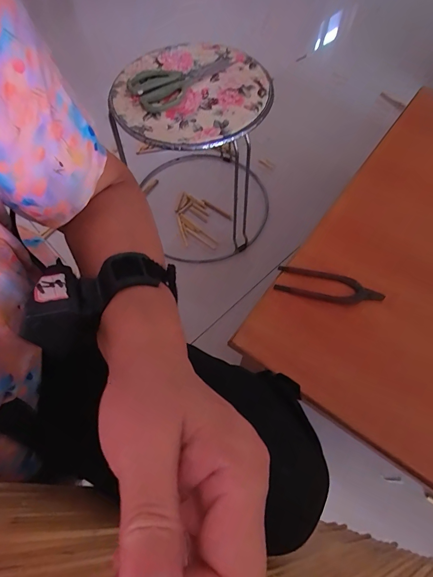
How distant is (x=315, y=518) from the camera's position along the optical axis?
0.888ft

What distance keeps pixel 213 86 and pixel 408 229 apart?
0.421 m

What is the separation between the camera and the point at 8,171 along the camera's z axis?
216 mm

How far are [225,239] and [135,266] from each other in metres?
0.594

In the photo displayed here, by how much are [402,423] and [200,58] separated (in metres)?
0.703

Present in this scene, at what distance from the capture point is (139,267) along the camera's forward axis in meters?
0.228

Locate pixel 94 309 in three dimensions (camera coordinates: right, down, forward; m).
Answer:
(-0.079, 0.013, 0.215)

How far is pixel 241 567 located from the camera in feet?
0.345

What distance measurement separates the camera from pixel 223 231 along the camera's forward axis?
0.826 metres

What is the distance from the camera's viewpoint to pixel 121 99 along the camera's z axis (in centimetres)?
58.7

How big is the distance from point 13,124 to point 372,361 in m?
0.457

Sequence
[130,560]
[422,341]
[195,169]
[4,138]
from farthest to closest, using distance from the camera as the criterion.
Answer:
[195,169], [422,341], [4,138], [130,560]

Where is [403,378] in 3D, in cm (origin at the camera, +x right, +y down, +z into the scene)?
(24.7, 11.8, 43.9)

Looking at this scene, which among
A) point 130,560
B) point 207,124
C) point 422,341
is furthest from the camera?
point 207,124

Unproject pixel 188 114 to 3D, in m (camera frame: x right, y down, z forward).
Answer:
(-0.048, -0.298, 0.571)

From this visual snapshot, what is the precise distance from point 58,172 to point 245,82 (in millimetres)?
491

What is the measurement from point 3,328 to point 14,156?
118 millimetres

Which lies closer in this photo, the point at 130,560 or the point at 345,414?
the point at 130,560

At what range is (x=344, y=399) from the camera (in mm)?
418

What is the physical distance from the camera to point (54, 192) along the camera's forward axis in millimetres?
244

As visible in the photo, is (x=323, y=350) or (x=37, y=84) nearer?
(x=37, y=84)

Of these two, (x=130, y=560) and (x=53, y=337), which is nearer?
(x=130, y=560)

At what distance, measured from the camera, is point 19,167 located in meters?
0.217
